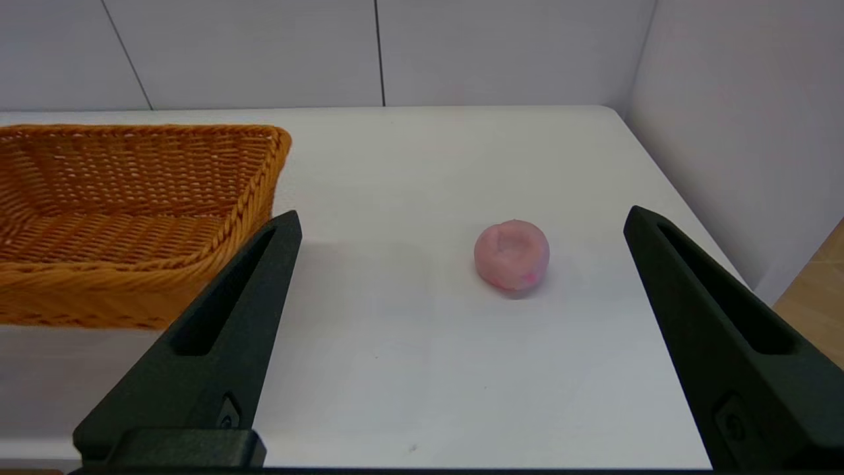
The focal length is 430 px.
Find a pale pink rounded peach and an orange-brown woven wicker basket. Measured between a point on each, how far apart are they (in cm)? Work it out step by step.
Pale pink rounded peach: pixel (511, 246), depth ~ 33.8 cm
Orange-brown woven wicker basket: pixel (136, 202), depth ~ 39.5 cm
Difference across the image ~ 34.0 cm
Depth difference = 39.5 - 33.8 = 5.7 cm
Straight-line distance = sqrt(difference across the image**2 + depth difference**2) = sqrt(34.0**2 + 5.7**2) = 34.5 cm
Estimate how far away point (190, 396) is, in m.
0.069
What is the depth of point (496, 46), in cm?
58.7
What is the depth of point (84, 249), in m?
0.364
